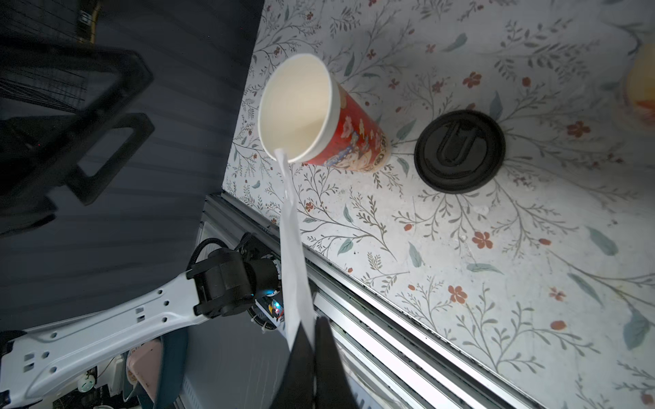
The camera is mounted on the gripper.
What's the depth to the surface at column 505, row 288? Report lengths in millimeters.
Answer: 237 millimetres.
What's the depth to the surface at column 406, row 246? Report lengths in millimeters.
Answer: 300 millimetres.
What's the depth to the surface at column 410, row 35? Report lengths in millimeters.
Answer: 311 millimetres.
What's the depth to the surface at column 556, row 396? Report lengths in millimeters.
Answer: 212 millimetres.
